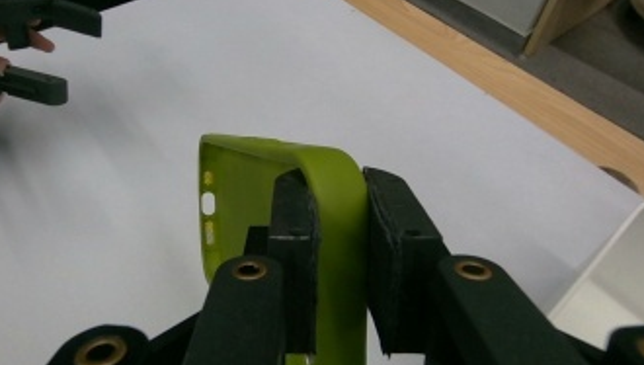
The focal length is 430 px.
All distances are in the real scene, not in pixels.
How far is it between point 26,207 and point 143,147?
111 mm

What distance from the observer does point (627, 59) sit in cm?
159.0

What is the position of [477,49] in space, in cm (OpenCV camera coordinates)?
(19.7, -17.0, 55.0)

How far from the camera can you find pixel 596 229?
0.366 meters

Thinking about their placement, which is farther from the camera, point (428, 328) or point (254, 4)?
point (254, 4)

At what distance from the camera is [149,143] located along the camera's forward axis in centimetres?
40.1

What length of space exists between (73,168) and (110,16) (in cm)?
25.6

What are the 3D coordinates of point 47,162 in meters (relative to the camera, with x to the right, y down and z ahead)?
(-0.256, -0.018, 0.380)

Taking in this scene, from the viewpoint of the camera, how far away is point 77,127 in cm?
40.9

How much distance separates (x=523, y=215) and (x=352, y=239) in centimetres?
32.7

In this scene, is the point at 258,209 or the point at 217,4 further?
the point at 217,4

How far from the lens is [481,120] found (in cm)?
44.1

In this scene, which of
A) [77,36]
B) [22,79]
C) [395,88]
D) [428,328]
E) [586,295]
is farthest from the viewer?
[77,36]

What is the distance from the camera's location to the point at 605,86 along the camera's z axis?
1.496 m

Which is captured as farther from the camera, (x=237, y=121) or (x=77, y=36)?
(x=77, y=36)

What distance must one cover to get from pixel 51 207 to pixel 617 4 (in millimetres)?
2216

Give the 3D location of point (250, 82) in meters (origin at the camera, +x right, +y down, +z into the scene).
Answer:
(-0.079, -0.110, 0.462)

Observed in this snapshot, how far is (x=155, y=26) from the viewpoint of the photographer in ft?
1.702

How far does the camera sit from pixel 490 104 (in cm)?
45.7

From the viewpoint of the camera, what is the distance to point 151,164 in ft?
1.267

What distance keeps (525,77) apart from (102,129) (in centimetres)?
48.1

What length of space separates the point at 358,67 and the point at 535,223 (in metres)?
0.247

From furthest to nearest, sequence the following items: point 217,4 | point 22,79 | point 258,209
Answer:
1. point 217,4
2. point 22,79
3. point 258,209
